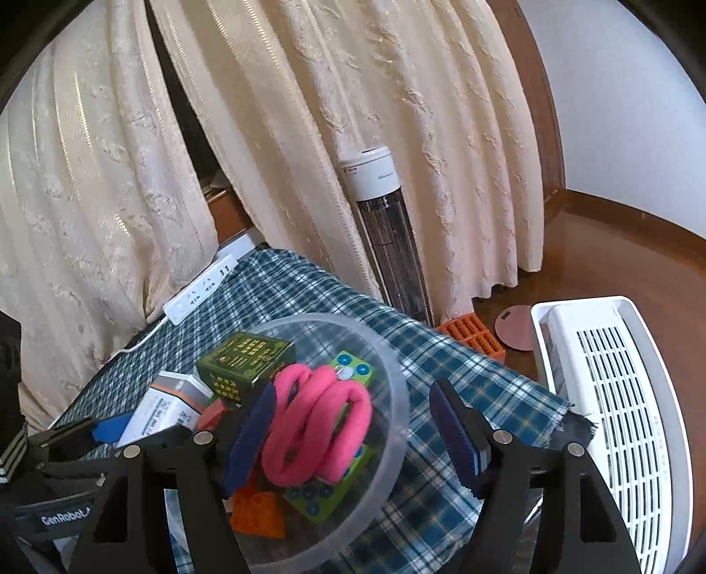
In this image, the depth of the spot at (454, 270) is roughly 87.6cm.
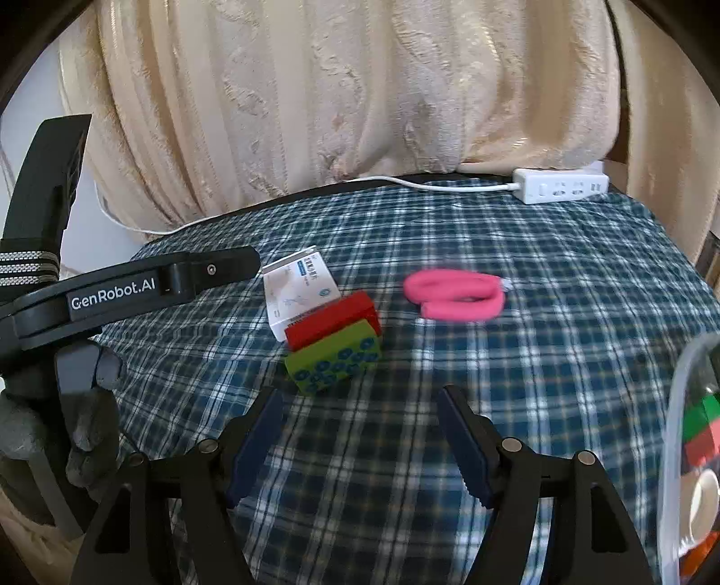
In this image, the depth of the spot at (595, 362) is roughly 14.3cm.
